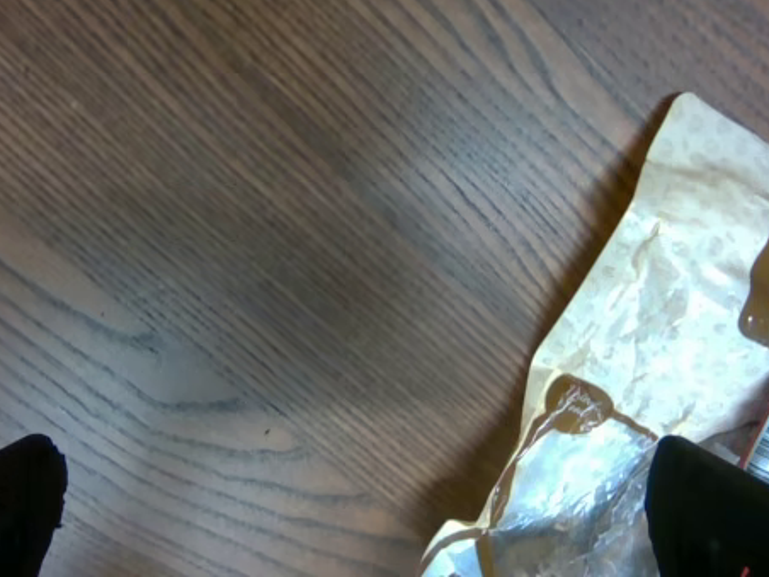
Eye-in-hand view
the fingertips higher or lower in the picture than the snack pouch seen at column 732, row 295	Lower.
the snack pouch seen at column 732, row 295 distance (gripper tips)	0.14 m.
